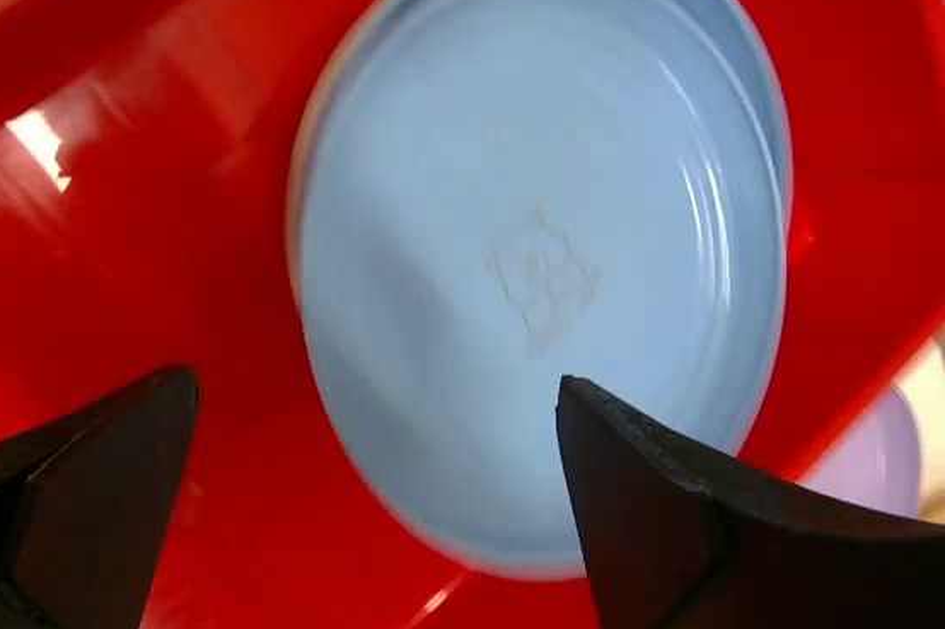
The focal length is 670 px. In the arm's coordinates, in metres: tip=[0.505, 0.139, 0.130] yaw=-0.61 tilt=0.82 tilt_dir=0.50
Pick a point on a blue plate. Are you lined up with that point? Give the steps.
Blue plate: at (536, 236)
Spot straight below the gripper: (262, 313)
Error right in the image ≈ 0.093 m
Error up in the image ≈ 0.027 m
Image right, in the arm's axes = (cos(yaw), sin(yaw)) = (cos(-0.61), sin(-0.61)) = (0.820, -0.573)
Image up, in the arm's axes = (-sin(yaw), cos(yaw)) = (0.573, 0.820)
Move = error right · image right + error up · image up = 0.093 · (0.820, -0.573) + 0.027 · (0.573, 0.820) = (0.092, -0.031) m
New position = tip + move = (0.505, 0.139) + (0.092, -0.031) = (0.597, 0.108) m
Distance to move = √(0.092² + (-0.031)²) = 0.097 m
Lined up (within 0.02 m)? 0.097 ≥ 0.02, so no
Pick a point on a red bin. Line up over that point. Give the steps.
Red bin: at (111, 236)
Spot straight below the gripper: (262, 313)
Error right in the image ≈ -0.049 m
Error up in the image ≈ 0.028 m
Image right, in the arm's axes = (cos(yaw), sin(yaw)) = (cos(-0.61), sin(-0.61)) = (0.820, -0.573)
Image up, in the arm's axes = (-sin(yaw), cos(yaw)) = (0.573, 0.820)
Move = error right · image right + error up · image up = -0.049 · (0.820, -0.573) + 0.028 · (0.573, 0.820) = (-0.024, 0.051) m
New position = tip + move = (0.505, 0.139) + (-0.024, 0.051) = (0.481, 0.190) m
Distance to move = √((-0.024)² + 0.051²) = 0.056 m
Lined up before moving (within 0.02 m)? 0.056 ≥ 0.02, so no
